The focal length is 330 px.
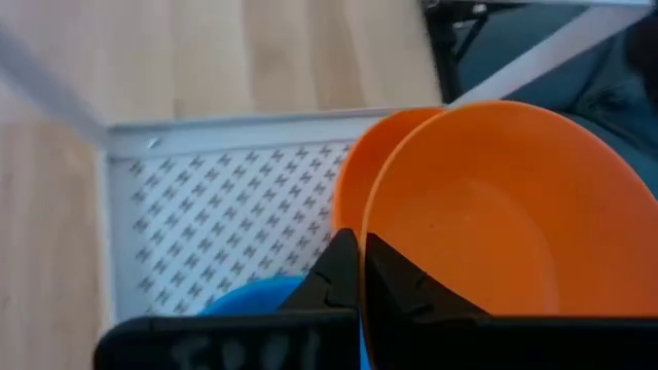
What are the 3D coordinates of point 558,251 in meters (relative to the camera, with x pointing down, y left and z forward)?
(0.027, -0.095, 0.139)

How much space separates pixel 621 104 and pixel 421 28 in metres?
0.430

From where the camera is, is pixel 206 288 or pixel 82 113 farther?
pixel 206 288

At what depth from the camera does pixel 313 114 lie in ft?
0.716

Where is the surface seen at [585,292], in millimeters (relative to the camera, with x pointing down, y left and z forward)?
(41, -101, 131)

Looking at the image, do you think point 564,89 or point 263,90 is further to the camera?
point 564,89

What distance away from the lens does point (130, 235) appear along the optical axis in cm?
18.0

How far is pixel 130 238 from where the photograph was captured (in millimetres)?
179

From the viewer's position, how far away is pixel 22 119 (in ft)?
0.579

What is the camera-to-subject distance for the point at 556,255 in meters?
0.139

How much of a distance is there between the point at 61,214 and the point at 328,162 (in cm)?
15.1

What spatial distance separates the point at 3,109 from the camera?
175mm

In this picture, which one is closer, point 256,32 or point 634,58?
point 256,32

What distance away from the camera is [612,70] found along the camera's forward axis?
495 millimetres

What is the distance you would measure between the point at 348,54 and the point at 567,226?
17.3cm

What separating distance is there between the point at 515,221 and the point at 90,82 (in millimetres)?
234

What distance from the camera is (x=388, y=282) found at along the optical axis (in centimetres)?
7.2
